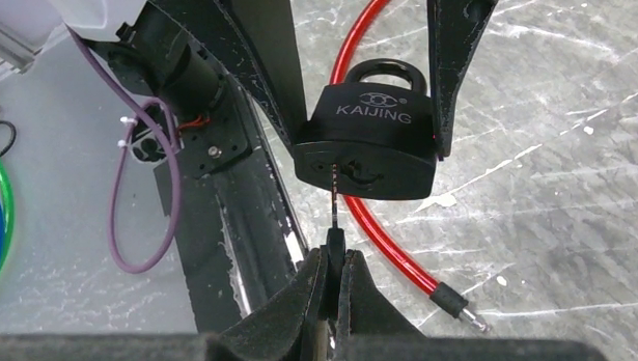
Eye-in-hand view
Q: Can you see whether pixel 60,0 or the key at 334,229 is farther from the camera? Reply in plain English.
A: Pixel 60,0 lies farther out.
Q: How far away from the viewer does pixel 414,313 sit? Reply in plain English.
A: Estimated at 34.6 cm.
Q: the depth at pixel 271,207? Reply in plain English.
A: It's about 44.0 cm away.
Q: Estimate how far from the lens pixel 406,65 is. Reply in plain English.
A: The depth is 23.0 cm.
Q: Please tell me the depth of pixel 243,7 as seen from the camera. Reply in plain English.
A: About 14.0 cm from the camera.
